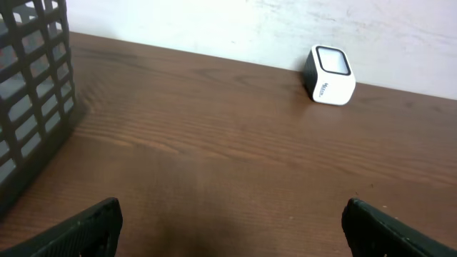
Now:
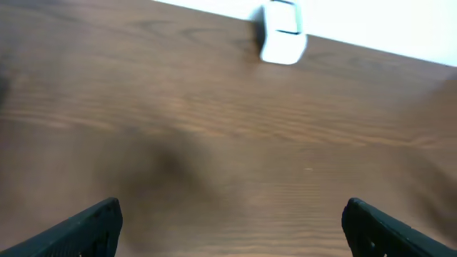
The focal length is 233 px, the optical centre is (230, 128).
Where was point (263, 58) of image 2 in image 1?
[314, 98]
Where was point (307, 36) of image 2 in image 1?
[355, 80]
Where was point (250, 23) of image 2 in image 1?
[297, 73]
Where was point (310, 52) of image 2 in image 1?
[360, 96]
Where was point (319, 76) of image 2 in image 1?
[375, 117]
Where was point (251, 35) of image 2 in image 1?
[299, 82]
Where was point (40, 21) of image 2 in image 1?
[119, 68]
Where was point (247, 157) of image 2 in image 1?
[309, 187]
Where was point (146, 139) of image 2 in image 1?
[202, 161]
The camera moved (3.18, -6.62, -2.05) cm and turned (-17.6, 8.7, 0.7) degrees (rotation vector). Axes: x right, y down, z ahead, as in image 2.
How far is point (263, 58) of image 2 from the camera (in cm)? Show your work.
Same point in image 1: (314, 98)
Lens distortion: small
Corrected for the turn = (314, 98) rotated by (17.6, -8.7, -0.7) degrees = (280, 22)
Parallax in y = 22 - 58 = -36 px
Pixels from centre = 22 - 128 = -106 px
Depth = (focal length * move down - pixels from centre * move ahead) / parallax = (233 * (-6.62) - (-106) * (-2.05)) / (-36) = (-1542.46 - 217.3) / (-36) = -1759.76 / (-36) = 48.9 cm
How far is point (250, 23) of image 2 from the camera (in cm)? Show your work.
Same point in image 1: (297, 73)
Lens distortion: small
Corrected for the turn = (297, 73) rotated by (17.6, -8.7, -0.7) degrees = (265, -9)
Parallax in y = -9 - 23 = -32 px
Pixels from centre = -9 - 128 = -137 px
Depth = (focal length * move down - pixels from centre * move ahead) / parallax = (233 * (-6.62) - (-137) * (-2.05)) / (-32) = (-1542.46 - 280.85) / (-32) = -1823.31 / (-32) = 57.0 cm
